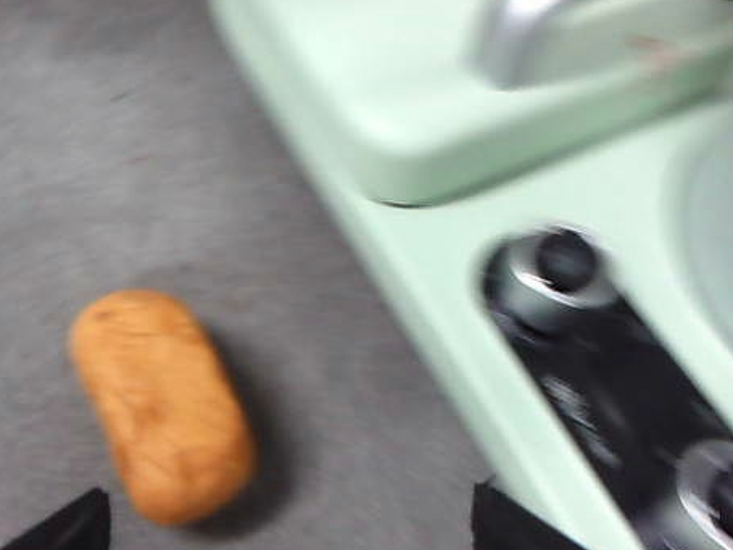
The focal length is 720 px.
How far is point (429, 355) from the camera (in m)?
0.267
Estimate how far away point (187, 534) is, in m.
0.271
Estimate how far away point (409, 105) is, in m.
0.257
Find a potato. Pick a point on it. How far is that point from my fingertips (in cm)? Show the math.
Where the fingertips would meet: pixel (295, 511), depth ≈ 12.3 cm
Potato: pixel (150, 366), depth ≈ 25.3 cm
Ahead = object depth - fingertip depth = 25.3 - 12.3 = 13.0 cm
Right of the fingertips ≈ -5.0 cm
Down from the fingertips ≈ -1.9 cm
Distance = √(ahead² + right² + down²) = √(13.0² + (-5.0)² + (-1.9)²) = 14.1 cm
